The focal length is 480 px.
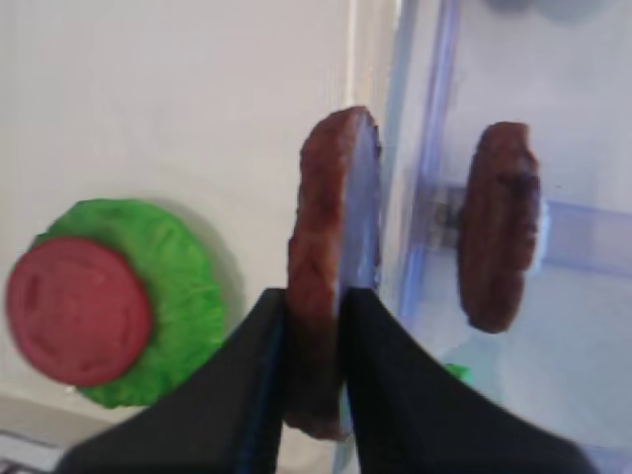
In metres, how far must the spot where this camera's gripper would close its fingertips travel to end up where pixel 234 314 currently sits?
0.169

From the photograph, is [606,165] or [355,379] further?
[606,165]

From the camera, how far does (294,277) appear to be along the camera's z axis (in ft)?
0.344

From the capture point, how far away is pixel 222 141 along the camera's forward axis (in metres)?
0.276

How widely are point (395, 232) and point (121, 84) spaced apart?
17.9cm

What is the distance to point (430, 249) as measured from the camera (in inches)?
10.47

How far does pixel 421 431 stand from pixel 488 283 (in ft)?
0.412

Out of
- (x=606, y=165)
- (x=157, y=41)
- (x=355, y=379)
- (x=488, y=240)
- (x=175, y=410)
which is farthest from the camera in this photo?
(x=157, y=41)

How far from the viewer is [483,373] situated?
265 mm

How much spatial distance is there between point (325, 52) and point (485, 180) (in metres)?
0.124

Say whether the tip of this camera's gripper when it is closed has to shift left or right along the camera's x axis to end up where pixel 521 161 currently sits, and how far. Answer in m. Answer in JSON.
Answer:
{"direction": "right", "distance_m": 0.072}

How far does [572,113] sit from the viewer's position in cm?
25.2

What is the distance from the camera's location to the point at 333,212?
10.4 cm

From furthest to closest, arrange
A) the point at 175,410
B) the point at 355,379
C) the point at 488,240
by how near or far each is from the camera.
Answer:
1. the point at 488,240
2. the point at 355,379
3. the point at 175,410

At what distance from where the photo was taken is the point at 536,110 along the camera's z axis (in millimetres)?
254

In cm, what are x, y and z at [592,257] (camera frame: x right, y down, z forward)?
(14.3, 1.8, 25.4)

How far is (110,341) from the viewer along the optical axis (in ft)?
0.859

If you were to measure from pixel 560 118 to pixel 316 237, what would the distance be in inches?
8.02

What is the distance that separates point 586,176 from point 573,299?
2.56 inches

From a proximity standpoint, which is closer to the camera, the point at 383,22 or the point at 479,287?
the point at 479,287

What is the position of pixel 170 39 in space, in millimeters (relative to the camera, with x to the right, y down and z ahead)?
(-85, -104, 276)

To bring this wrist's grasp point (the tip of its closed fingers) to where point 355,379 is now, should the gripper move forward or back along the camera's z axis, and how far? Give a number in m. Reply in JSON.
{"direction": "back", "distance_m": 0.020}

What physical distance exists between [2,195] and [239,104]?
16.2cm

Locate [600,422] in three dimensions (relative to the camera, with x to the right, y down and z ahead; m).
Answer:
(0.150, 0.106, 0.258)

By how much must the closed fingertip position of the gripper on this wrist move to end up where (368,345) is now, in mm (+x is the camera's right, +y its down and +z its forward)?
(10, -2, -33)

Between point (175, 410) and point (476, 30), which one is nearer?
point (175, 410)

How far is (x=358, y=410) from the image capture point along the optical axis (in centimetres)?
9.9
